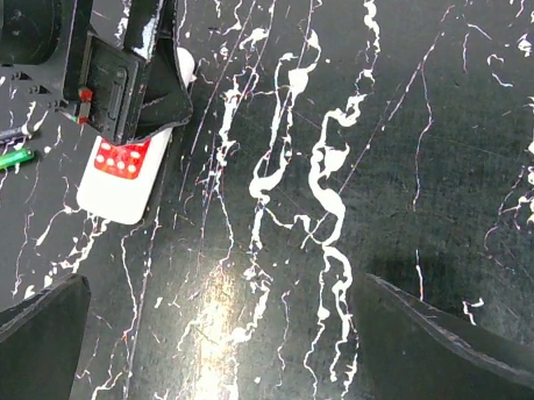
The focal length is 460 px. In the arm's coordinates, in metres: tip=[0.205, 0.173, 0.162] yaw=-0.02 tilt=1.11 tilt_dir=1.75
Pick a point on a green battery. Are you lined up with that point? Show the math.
Green battery: pixel (21, 155)
Where the gripper would land if lowered straight down: (314, 303)
Gap right in the picture ≈ -0.232 m
Gap up in the picture ≈ 0.123 m
Picture right, in the arm's axes = (cos(yaw), sin(yaw)) = (cos(-0.02), sin(-0.02)) = (1.000, -0.020)
Picture up, in the arm's axes = (-sin(yaw), cos(yaw)) = (0.020, 1.000)
Move = gap right × picture right + gap up × picture up = -0.232 × (1.000, -0.020) + 0.123 × (0.020, 1.000) = (-0.230, 0.128) m
Goal = tip + move = (0.205, 0.173) + (-0.230, 0.128) = (-0.025, 0.301) m
Distance to move = √((-0.230)² + 0.128²) = 0.263 m
Lined up (within 0.02 m)? 0.263 ≥ 0.02, so no
